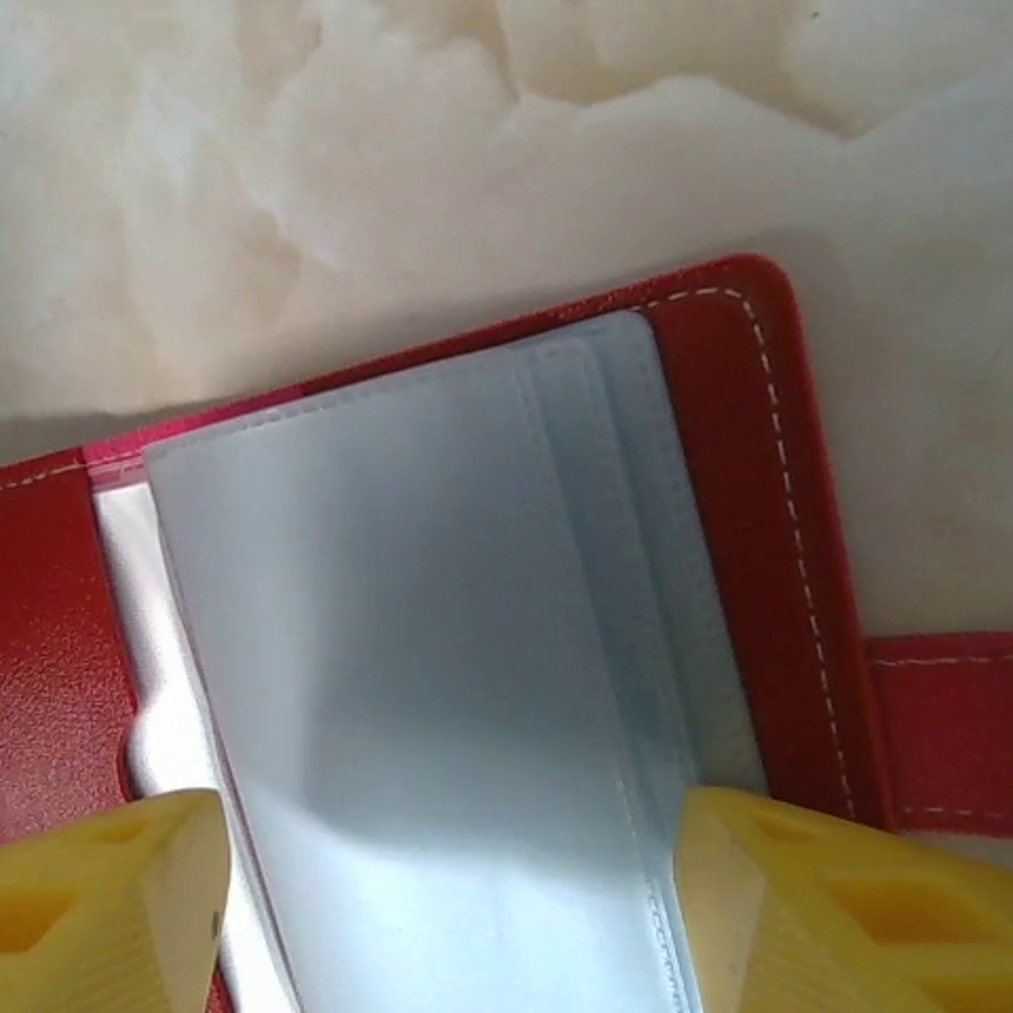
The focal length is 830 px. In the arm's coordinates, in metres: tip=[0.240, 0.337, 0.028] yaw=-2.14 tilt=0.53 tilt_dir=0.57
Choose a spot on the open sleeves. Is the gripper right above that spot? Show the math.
Open sleeves: pixel (406, 678)
Where the gripper would land: (479, 799)
Offset right in the picture ≈ -0.009 m
Offset up in the picture ≈ 0.013 m
Picture right, in the arm's axes = (cos(yaw), sin(yaw)) = (cos(-2.14), sin(-2.14)) = (-0.539, -0.842)
Picture up, in the arm's axes = (-sin(yaw), cos(yaw)) = (0.842, -0.539)
Move = offset right × picture right + offset up × picture up = -0.009 × (-0.539, -0.842) + 0.013 × (0.842, -0.539) = (0.016, 0.001) m
New position = tip + move = (0.240, 0.337) + (0.016, 0.001) = (0.256, 0.338) m
Distance to move = √(0.016² + 0.001²) = 0.016 m
Lined up (within 0.02 m)? 0.016 < 0.02, so yes
